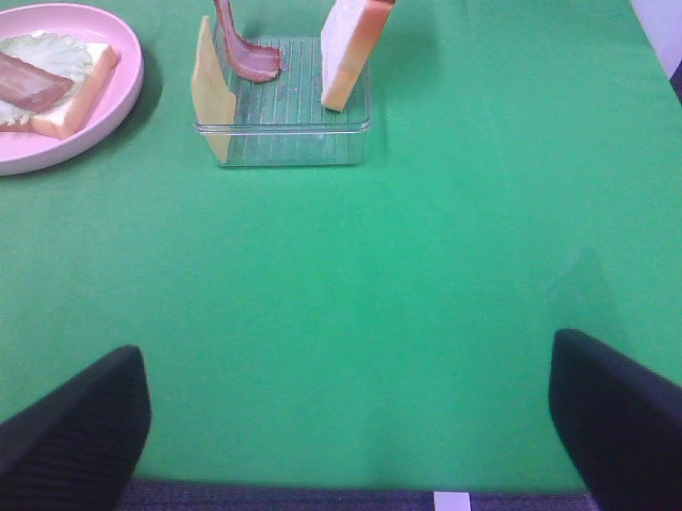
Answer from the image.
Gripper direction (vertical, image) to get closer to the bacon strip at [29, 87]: up.
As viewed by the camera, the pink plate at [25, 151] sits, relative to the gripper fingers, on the left.
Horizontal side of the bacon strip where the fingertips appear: right
